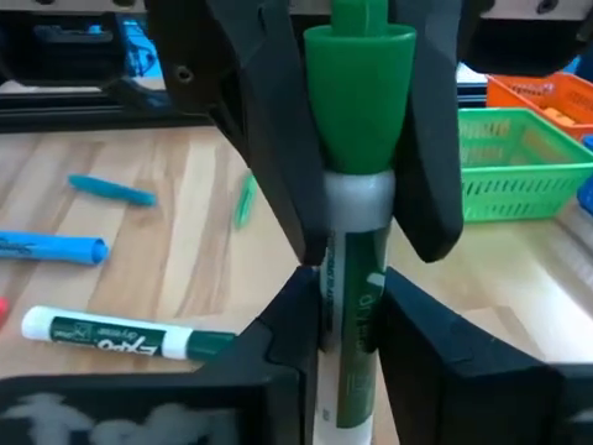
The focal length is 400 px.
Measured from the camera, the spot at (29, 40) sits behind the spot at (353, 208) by 4.9 centimetres.
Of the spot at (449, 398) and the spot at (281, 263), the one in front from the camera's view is the spot at (449, 398).
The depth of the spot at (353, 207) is 7.4 centimetres.
